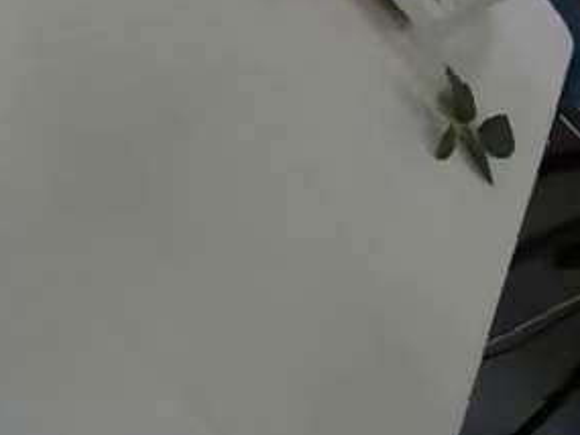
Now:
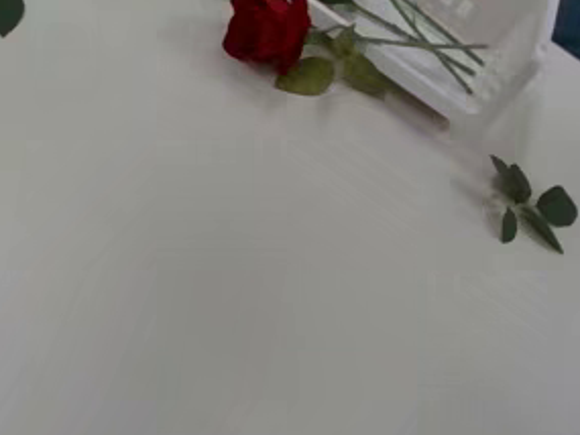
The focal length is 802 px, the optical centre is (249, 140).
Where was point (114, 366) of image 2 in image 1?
out of view
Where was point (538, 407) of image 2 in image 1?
[437, 334]
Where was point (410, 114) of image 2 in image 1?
[370, 3]
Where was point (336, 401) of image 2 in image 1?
[231, 286]
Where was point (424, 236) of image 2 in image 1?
[359, 133]
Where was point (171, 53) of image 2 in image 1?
out of view
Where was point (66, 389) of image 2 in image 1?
out of view
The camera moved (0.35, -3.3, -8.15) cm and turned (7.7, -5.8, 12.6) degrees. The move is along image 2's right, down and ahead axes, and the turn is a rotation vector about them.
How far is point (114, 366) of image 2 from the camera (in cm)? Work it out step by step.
Match in image 1: out of view, so can't triangulate
Depth: about 49.1 cm
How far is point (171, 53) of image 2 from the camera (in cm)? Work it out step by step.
Match in image 1: out of view, so can't triangulate
Depth: about 73.7 cm
